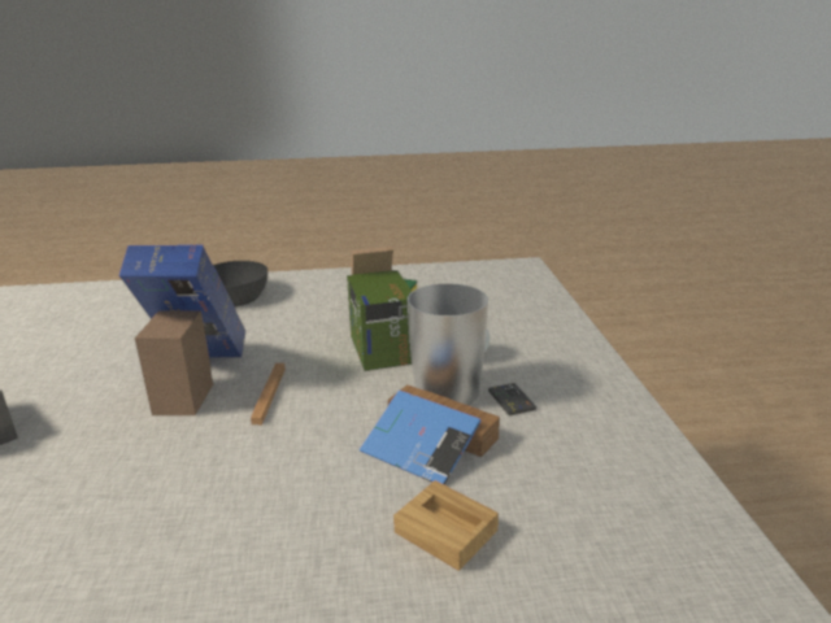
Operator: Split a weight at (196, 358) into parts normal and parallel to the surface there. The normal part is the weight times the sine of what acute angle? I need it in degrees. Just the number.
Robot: 0
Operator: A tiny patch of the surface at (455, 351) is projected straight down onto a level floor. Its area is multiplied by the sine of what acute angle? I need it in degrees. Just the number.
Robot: 3
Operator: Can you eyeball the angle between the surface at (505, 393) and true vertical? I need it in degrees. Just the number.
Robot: 89
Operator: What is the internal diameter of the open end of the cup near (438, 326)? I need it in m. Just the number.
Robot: 0.092
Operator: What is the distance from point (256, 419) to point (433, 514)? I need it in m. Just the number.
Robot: 0.267
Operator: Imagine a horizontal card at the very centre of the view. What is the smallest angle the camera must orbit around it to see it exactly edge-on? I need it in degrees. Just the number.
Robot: 25
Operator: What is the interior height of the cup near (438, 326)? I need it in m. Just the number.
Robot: 0.126
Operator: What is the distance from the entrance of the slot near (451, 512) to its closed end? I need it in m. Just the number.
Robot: 0.012
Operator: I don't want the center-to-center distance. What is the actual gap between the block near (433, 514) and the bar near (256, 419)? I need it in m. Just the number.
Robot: 0.233
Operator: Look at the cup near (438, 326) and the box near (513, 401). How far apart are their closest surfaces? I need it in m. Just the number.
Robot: 0.011
